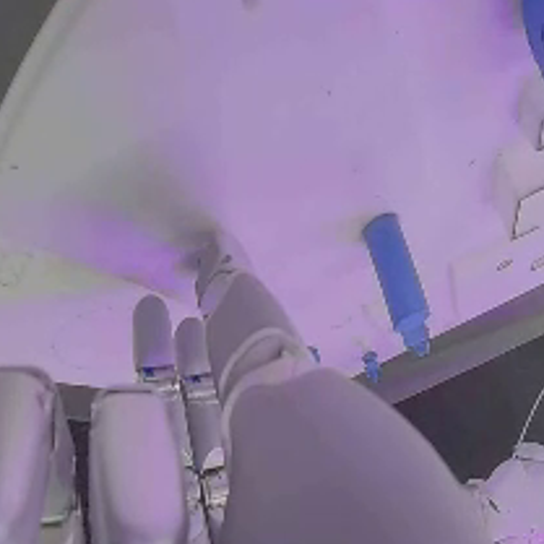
Prompt: Could you estimate how far the spot at pixel 534,368 is from the camera?
Response: It's about 25.3 inches away.

Prompt: At what distance from the camera does the spot at pixel 162,175 appear?
Response: 4.8 inches or so.

Prompt: what is distance of the spot at pixel 355,50 to the camera
Response: Maybe 4.1 inches.

Prompt: depth of the spot at pixel 6,318
Response: Maybe 5.8 inches.

Prompt: distance the spot at pixel 355,50 and the spot at pixel 6,318
Response: Around 6.8 inches, point to point.

